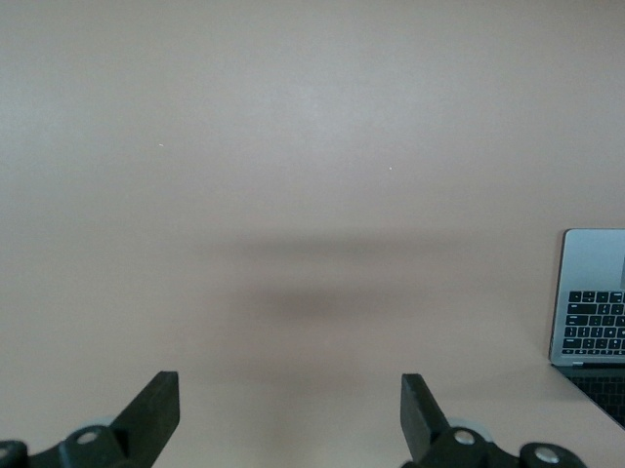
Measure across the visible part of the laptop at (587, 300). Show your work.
Actual span ≈ 22.5 cm
Opposite edges: (587, 229), (587, 394)
Span in pixels = 394 − 229 = 165 px
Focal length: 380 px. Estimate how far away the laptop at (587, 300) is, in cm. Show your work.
Distance from the camera = focal length × actual span / span in pixels = 380 × 22.5 / 165 = 51.8 cm
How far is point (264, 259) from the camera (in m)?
0.566
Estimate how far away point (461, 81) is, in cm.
50.5
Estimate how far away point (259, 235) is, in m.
0.559
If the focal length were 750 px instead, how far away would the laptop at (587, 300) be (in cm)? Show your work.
Distance from the camera = focal length × actual span / span in pixels = 750 × 22.5 / 165 = 102.3 cm
